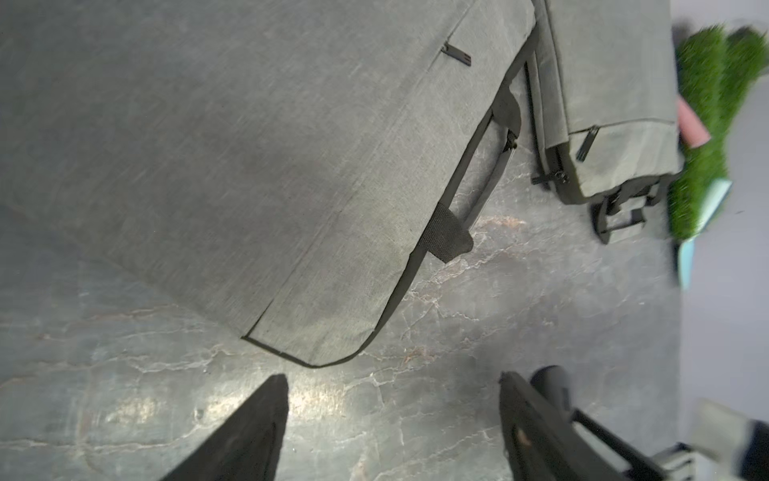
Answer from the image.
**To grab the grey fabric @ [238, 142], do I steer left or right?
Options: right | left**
left

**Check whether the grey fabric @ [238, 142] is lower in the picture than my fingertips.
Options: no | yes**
no

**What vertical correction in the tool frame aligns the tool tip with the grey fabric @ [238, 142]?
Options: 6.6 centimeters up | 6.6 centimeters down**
6.6 centimeters up

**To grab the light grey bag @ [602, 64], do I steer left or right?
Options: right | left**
right

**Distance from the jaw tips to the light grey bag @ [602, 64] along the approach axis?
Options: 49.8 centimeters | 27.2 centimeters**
27.2 centimeters

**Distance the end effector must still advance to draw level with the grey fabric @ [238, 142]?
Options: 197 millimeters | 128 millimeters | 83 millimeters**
83 millimeters

